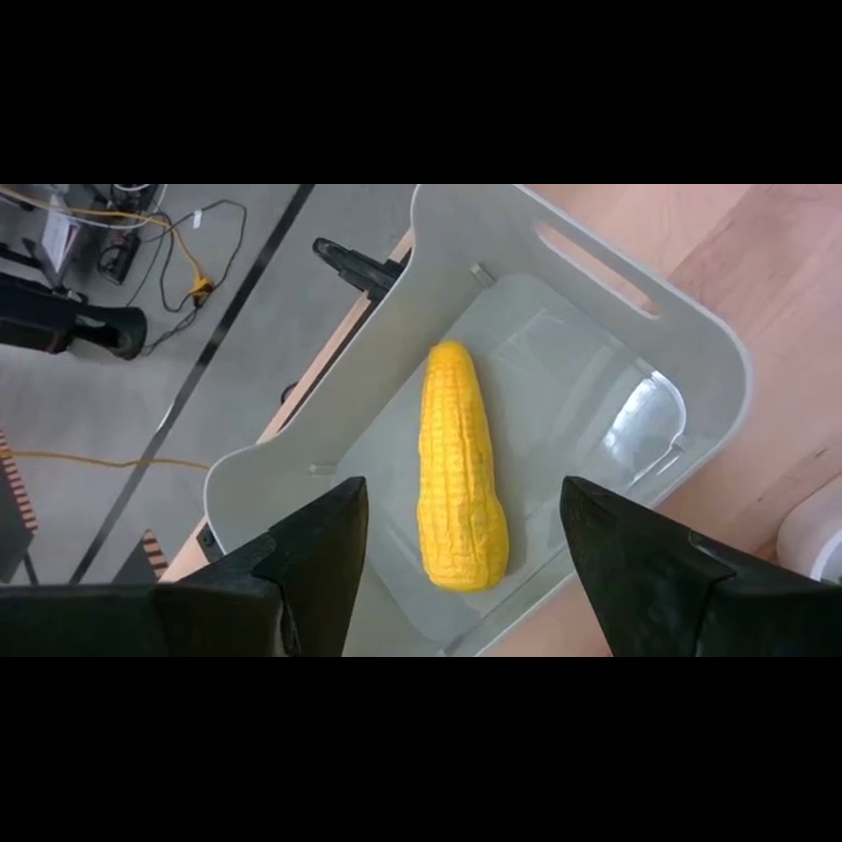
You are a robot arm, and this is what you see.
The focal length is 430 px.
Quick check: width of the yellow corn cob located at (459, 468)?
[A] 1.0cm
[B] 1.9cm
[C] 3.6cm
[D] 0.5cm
[C]
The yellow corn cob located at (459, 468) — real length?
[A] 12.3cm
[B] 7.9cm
[A]
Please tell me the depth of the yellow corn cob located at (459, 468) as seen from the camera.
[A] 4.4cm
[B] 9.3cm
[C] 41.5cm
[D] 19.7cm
[D]
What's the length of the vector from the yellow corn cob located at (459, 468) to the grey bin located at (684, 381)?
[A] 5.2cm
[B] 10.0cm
[B]
